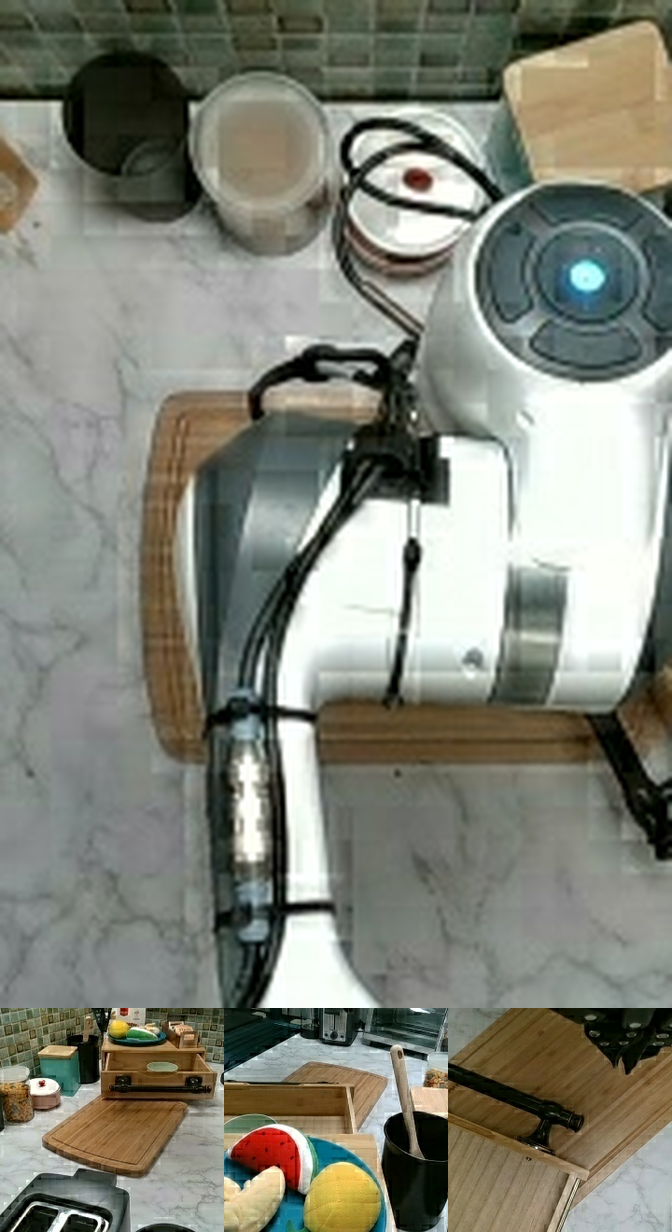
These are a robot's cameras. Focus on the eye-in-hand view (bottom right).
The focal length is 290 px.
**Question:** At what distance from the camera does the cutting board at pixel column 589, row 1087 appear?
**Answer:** 43.6 cm

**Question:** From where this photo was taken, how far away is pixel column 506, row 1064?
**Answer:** 45.1 cm

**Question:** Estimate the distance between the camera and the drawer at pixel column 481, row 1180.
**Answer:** 40.7 cm

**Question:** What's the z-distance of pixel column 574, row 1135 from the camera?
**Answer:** 42.7 cm

